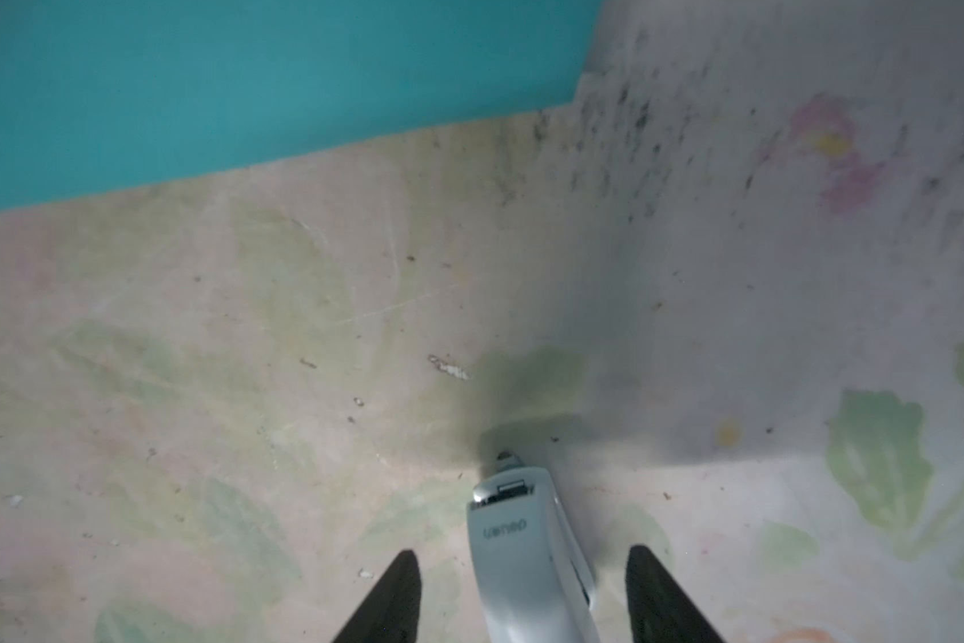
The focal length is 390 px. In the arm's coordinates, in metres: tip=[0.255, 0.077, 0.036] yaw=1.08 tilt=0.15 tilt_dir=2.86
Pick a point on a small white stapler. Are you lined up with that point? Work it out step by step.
Small white stapler: at (530, 571)
Spot straight below the gripper: (516, 564)
Offset right in the picture ~ 0.003 m
Offset up in the picture ~ 0.004 m
Picture right, in the arm's axes = (cos(yaw), sin(yaw)) = (cos(1.08), sin(1.08)) = (0.471, 0.882)
Picture up, in the arm's axes = (-sin(yaw), cos(yaw)) = (-0.882, 0.471)
Move = offset right * picture right + offset up * picture up = 0.003 * (0.471, 0.882) + 0.004 * (-0.882, 0.471) = (-0.002, 0.005) m
New position = tip + move = (0.255, 0.077) + (-0.002, 0.005) = (0.253, 0.082) m
Distance to move = sqrt((-0.002)**2 + 0.005**2) = 0.005 m
Lined up (within 0.02 m)? 0.005 < 0.02, so yes
